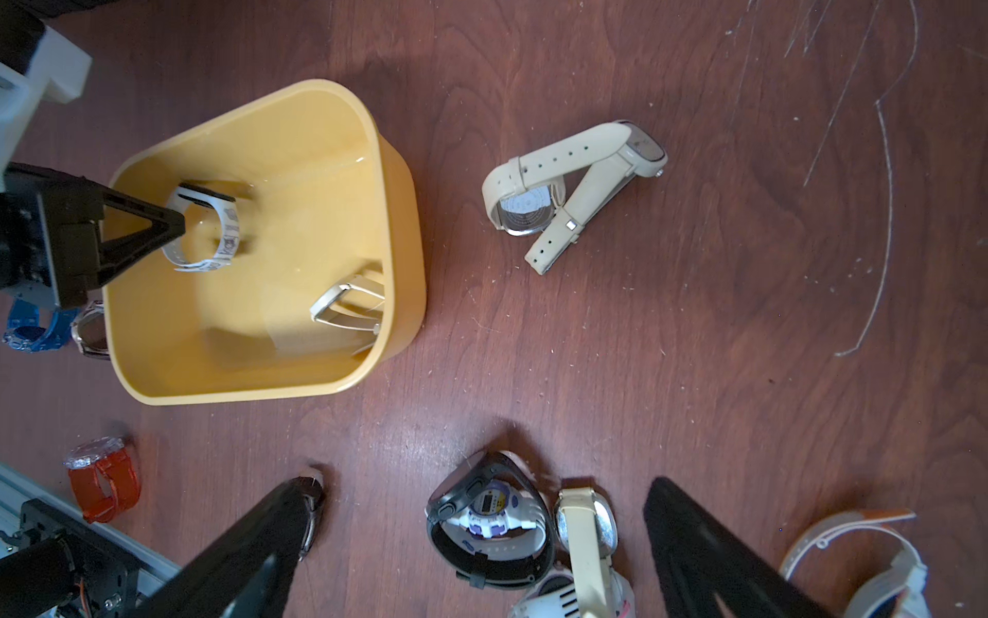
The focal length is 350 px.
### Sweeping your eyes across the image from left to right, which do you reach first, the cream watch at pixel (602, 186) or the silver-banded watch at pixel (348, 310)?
the silver-banded watch

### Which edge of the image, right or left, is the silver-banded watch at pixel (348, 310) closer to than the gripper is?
left

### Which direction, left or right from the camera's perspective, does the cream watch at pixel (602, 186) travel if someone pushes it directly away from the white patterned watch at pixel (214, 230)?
right

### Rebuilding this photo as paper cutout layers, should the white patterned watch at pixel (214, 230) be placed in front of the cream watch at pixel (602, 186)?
no

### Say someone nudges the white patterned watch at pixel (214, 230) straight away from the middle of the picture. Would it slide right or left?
left

